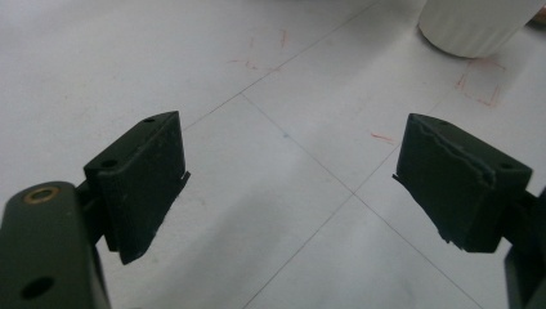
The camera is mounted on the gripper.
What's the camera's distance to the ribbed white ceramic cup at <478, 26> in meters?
About 0.175 metres
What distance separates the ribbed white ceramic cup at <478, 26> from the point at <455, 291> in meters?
About 0.159 metres
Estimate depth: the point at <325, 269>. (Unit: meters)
About 0.127 metres
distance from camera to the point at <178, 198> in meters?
About 0.141 metres
